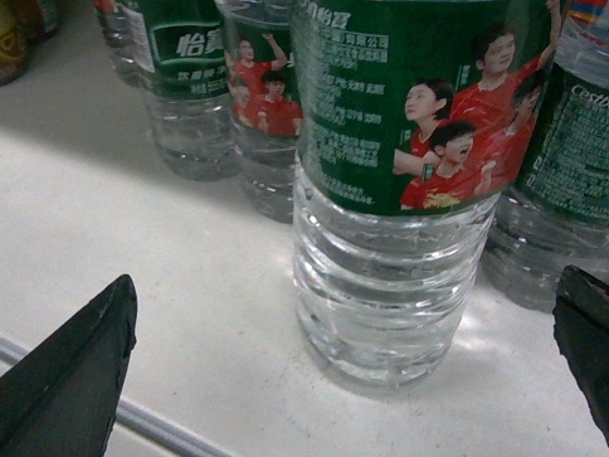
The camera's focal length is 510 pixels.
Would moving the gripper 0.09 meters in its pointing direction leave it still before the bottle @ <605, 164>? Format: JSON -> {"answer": false}
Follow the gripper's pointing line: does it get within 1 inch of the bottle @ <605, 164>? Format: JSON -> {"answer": false}
